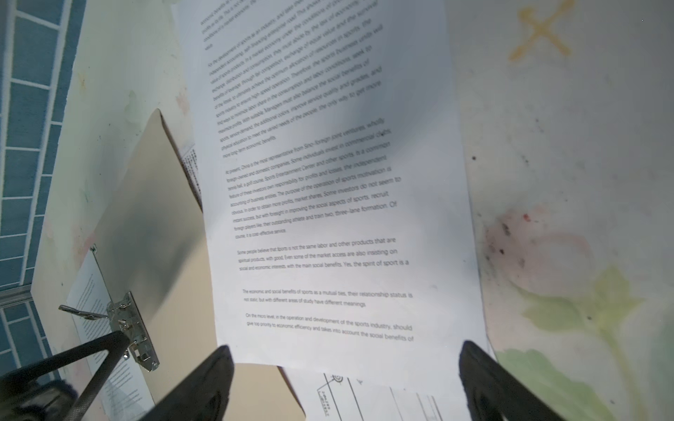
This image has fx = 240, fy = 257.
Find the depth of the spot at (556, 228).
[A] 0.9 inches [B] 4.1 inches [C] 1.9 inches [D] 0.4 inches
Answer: B
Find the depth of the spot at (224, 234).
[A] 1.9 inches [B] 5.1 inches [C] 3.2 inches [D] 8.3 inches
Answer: D
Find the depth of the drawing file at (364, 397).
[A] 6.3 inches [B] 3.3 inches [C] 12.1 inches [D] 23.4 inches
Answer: A
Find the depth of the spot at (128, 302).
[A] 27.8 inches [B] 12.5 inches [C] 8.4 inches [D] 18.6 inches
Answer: B
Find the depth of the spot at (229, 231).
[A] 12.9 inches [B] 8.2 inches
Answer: B
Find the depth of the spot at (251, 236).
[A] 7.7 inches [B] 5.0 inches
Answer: A
